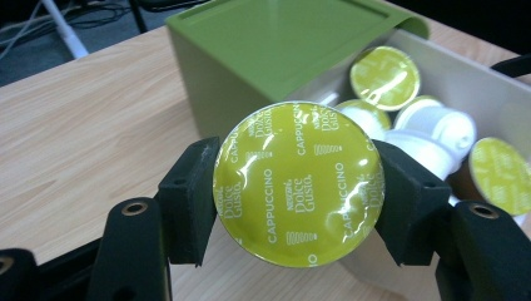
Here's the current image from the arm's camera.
If the yellow-green foil lid at x=299, y=172 and the matte green lid at x=279, y=40 were lined up directly in front of the lens without changing how far each is from it, which would be at least partly hidden, the yellow-green foil lid at x=299, y=172 or the matte green lid at x=279, y=40?
Answer: The matte green lid
In a depth map where nearer surfaces are rendered brighter, which of the matte green lid at x=279, y=40 or the yellow-green foil lid at x=299, y=172 would appear brighter?
Answer: The yellow-green foil lid
